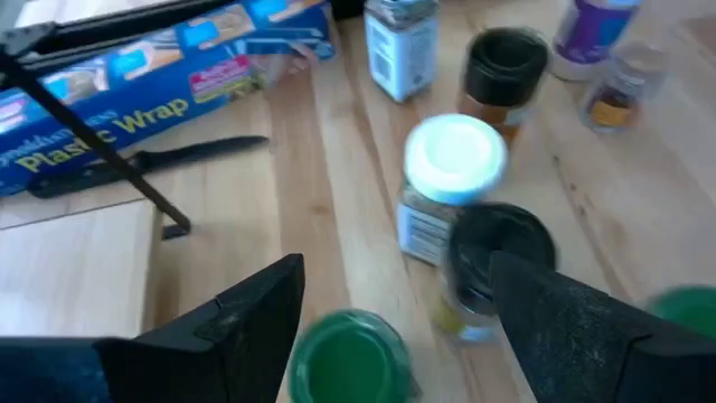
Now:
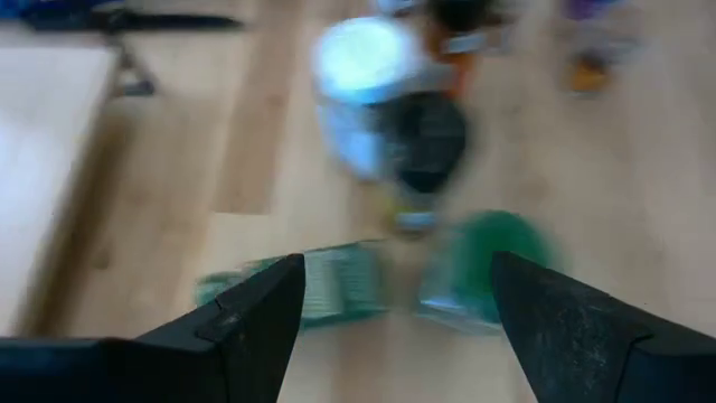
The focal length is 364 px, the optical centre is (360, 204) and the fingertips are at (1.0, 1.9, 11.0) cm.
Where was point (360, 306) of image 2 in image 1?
out of view
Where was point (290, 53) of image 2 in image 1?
[318, 155]
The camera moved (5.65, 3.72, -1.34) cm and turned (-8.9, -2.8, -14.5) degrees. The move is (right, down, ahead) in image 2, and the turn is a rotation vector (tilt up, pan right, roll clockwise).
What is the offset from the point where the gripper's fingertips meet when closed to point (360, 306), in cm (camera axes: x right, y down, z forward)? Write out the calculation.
In image 1: out of view, so can't triangulate
Estimated depth: about 19.5 cm
Right of the camera = (x - centre x) * depth / focal length = (360 - 360) * 19.5 / 364 = 0.0 cm
Down from the camera = (y - centre y) * depth / focal length = (306 - 204) * 19.5 / 364 = 5.5 cm
From the fingertips = (right, down, depth) - fingertips = (0.0, 5.5, 19.5) - (1.0, 1.9, 11.0) = (-1.0, 3.6, 8.5) cm
Is that point where the fingertips would close? no
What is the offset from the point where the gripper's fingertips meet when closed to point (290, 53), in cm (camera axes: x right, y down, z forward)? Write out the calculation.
In image 1: (318, 155)
Lens distortion: small
With the camera's turn undone = (318, 155) rotated by (8.9, 2.8, 14.5) degrees = (356, 89)
Parallax in x = 356 - 290 = 66 px
Pixels from centre = 356 - 360 = -4 px
Depth = (focal length * move right - pixels from centre * move ahead) / parallax = (364 * 5.65 - (-4) * (-1.34)) / 66 = (2056.6 - 5.36) / 66 = 2051.24 / 66 = 31.1 cm
Right of the camera: about -6.1 cm
Down from the camera: about -13.0 cm
From the fingertips = (right, down, depth) - fingertips = (-6.1, -13.0, 31.1) - (1.0, 1.9, 11.0) = (-7.1, -14.9, 20.1) cm
Is that point where the fingertips would close? no
